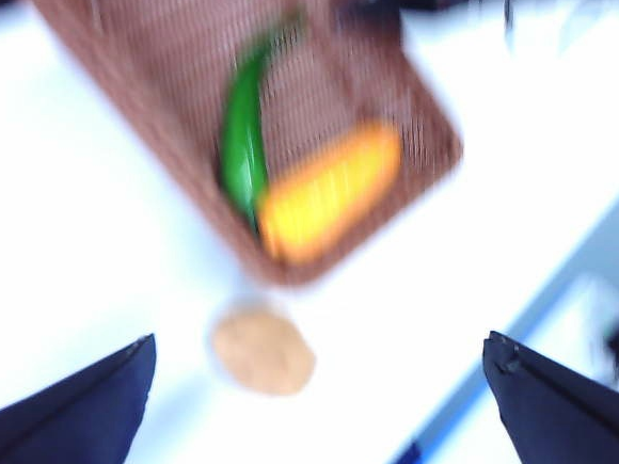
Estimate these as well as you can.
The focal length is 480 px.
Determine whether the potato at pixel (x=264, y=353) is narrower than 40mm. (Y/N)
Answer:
N
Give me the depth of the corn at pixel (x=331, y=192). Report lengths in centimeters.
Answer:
36.3cm
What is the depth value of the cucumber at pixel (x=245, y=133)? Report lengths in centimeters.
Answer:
36.3cm
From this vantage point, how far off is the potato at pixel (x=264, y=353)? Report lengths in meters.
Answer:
0.389m
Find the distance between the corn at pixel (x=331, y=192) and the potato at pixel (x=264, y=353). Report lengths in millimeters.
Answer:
140mm
